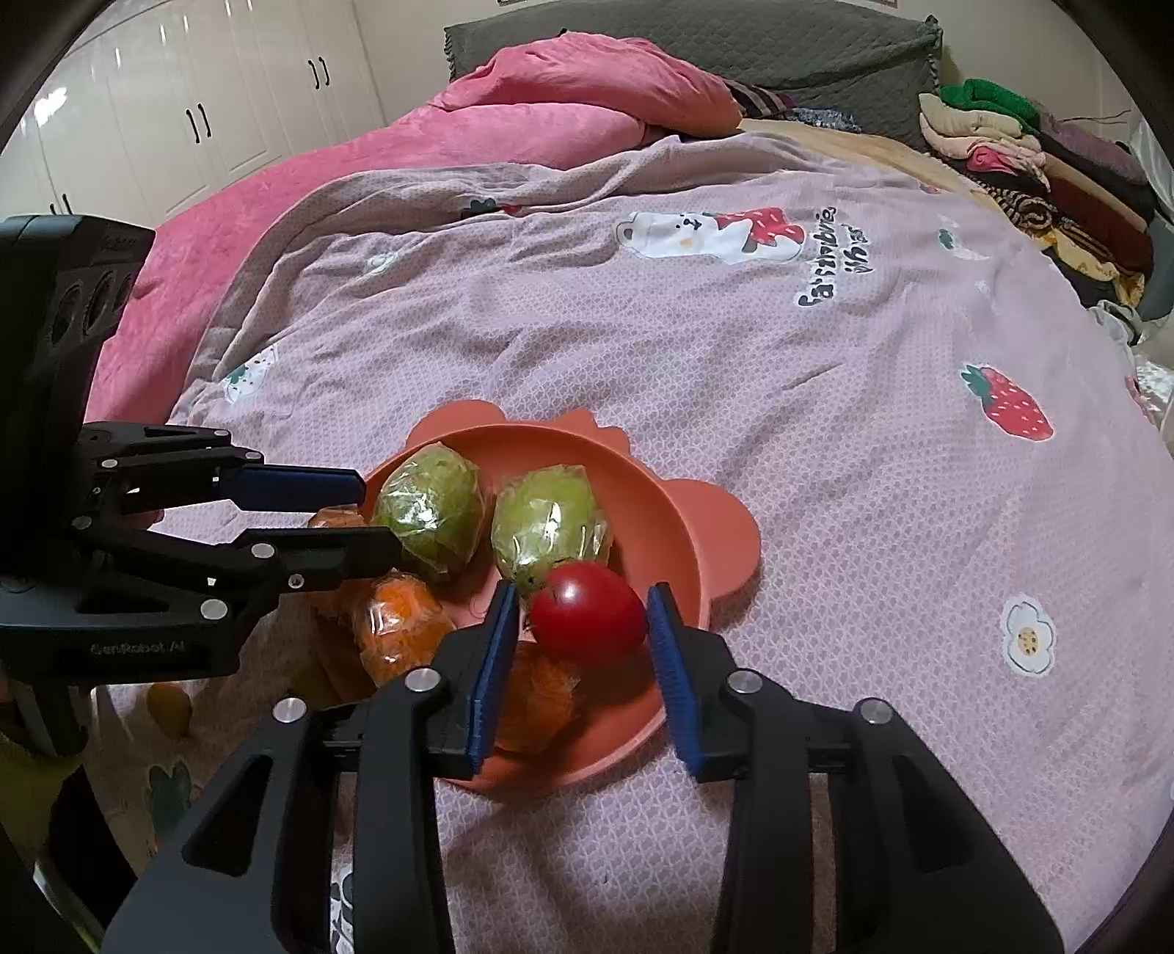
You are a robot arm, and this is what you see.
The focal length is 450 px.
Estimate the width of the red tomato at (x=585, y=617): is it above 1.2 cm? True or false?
true
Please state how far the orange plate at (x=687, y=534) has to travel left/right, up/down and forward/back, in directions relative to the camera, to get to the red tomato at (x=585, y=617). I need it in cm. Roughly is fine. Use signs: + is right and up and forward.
(-3, -2, -3)
